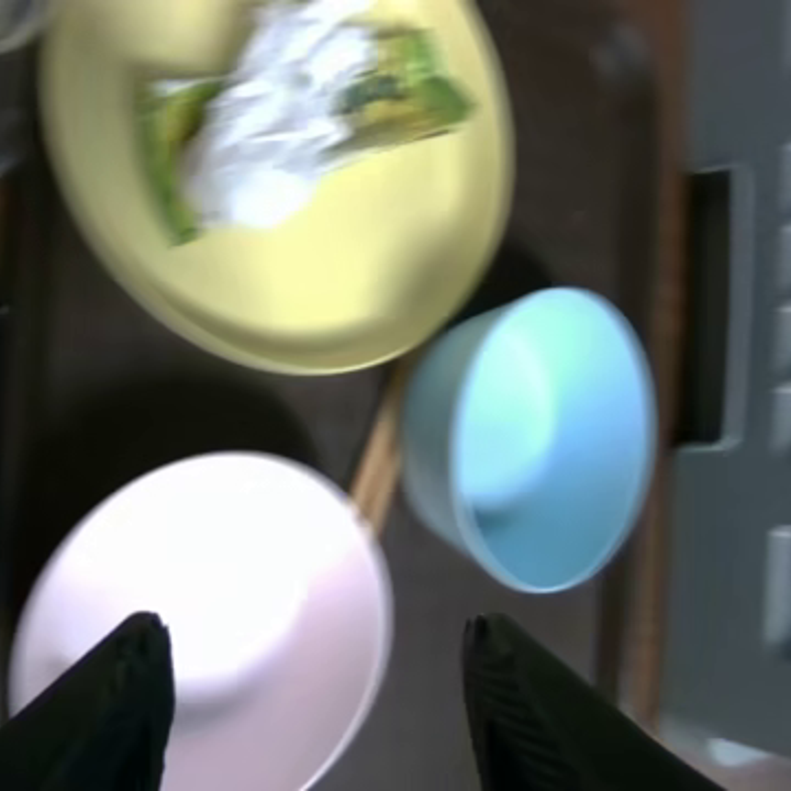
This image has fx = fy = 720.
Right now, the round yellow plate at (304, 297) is 7.8 in from the gripper tips.
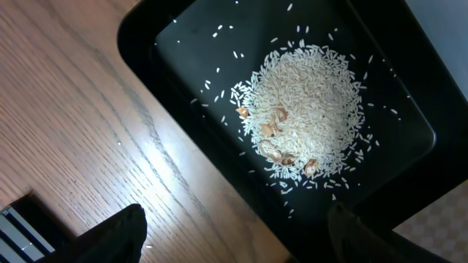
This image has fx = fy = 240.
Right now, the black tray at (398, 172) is 8.5 in from the gripper tips.
